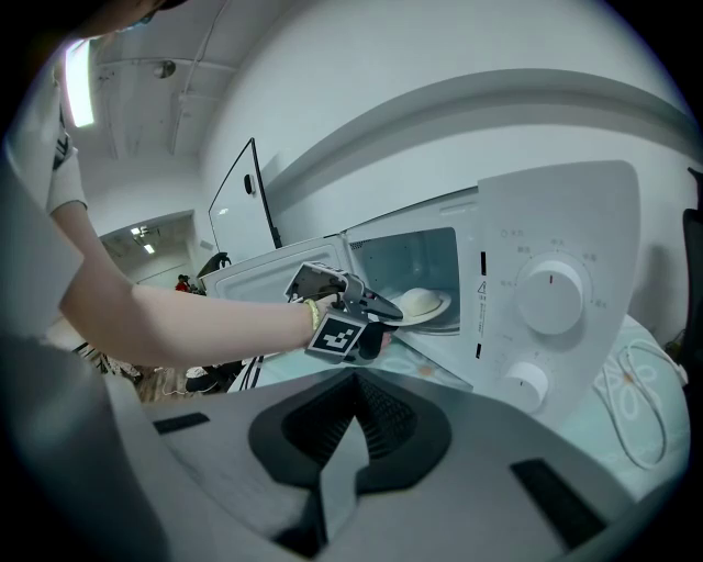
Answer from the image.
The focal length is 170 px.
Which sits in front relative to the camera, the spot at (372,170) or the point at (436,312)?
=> point at (436,312)
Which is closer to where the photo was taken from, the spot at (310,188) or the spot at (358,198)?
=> spot at (358,198)
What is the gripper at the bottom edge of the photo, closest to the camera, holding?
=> It doesn't appear to be holding anything.
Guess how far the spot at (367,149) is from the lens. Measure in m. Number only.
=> 0.698
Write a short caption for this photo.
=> A person wearing a hand-held gripper device reaches toward the inside of a white microwave.
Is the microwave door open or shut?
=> The microwave door is open.
